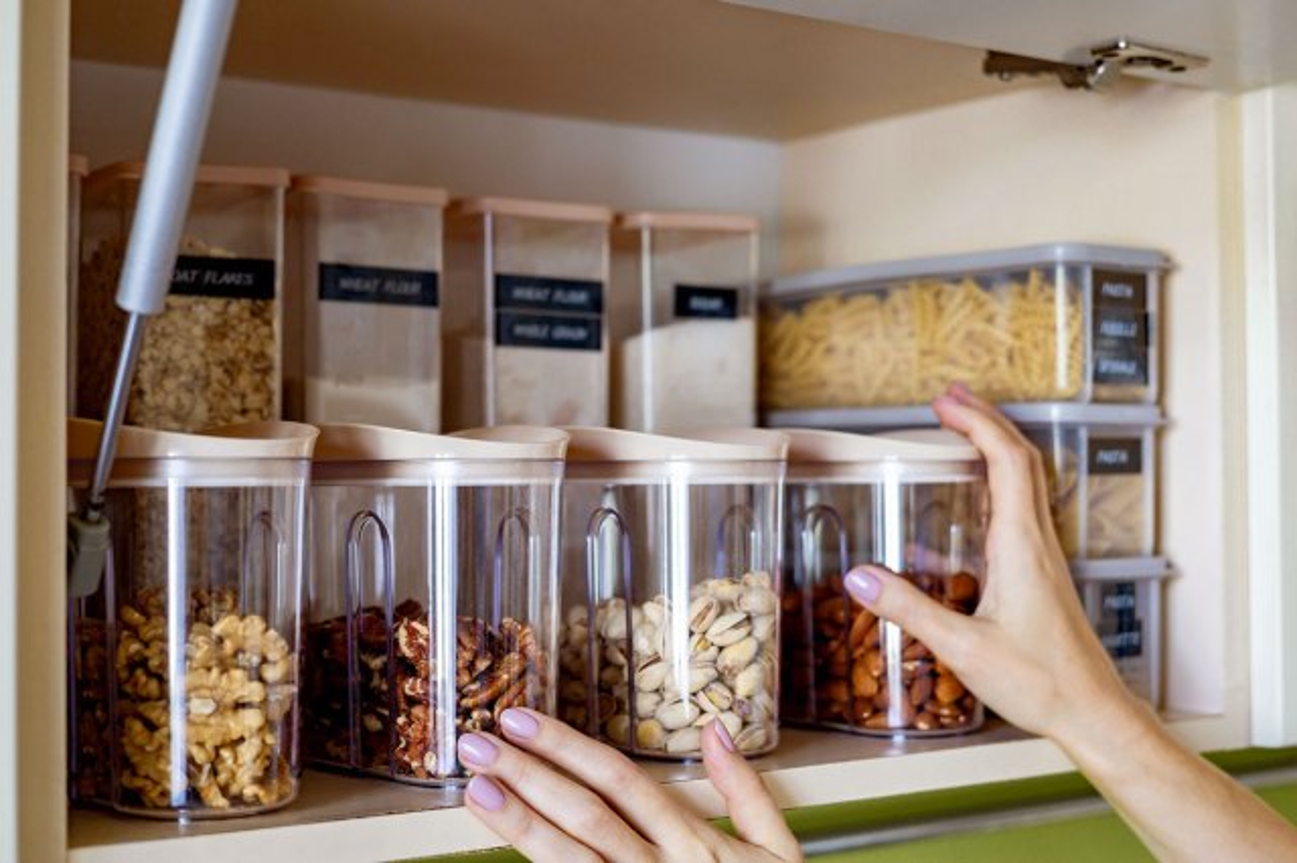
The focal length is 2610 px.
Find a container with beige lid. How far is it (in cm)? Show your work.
Position in the image: (193, 622)
Edges: (173, 817), (209, 432)
Size in the image = √((209 - 173)² + (817 - 432)²) = 387 px
Actual size ≈ 15.7 cm
Distance = focal length × actual size / size in the image = 2610 × 15.7 / 387 = 105.9 cm
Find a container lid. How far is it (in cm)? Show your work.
Position in the image: (975, 264)
Edges: (769, 288), (1166, 256)
Size in the image = √((1166 - 769)² + (288 - 256)²) = 398 px
Actual size ≈ 20.9 cm
Distance = focal length × actual size / size in the image = 2610 × 20.9 / 398 = 137.1 cm
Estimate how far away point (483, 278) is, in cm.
131.4
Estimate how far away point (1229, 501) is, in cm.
136.4
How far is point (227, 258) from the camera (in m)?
1.214
